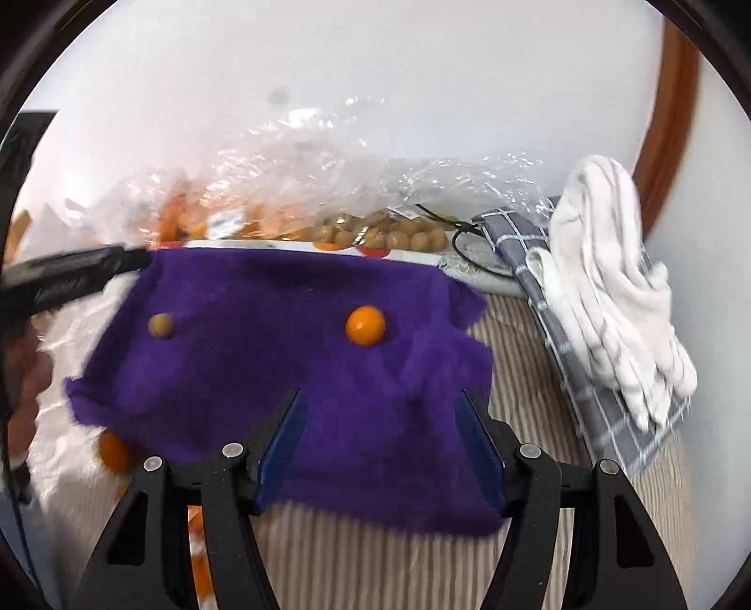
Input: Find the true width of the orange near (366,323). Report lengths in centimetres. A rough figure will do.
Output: around 3 cm
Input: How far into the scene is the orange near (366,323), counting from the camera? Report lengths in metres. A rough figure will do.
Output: around 0.23 m
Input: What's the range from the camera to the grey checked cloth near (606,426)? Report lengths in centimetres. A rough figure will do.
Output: around 17 cm
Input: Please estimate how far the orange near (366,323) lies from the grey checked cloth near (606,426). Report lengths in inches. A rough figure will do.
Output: around 9 in
